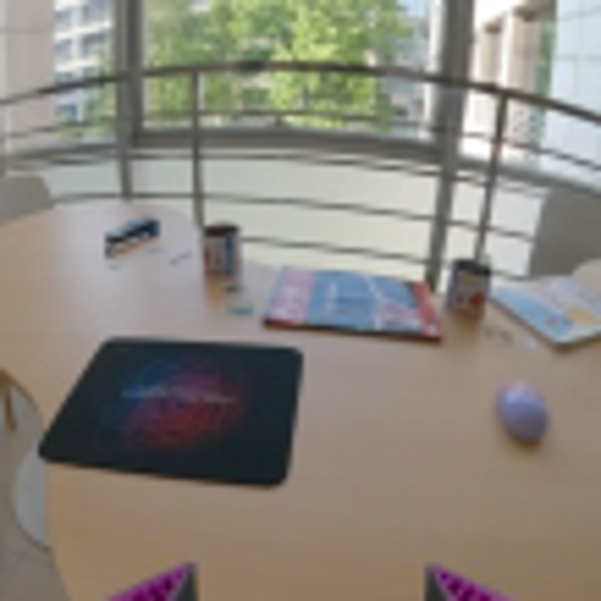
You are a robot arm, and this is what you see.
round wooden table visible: yes
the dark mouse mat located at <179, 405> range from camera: 567 mm
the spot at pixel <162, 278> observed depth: 879 mm
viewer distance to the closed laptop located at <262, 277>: closed laptop not visible
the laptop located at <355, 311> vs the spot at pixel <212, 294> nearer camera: not visible
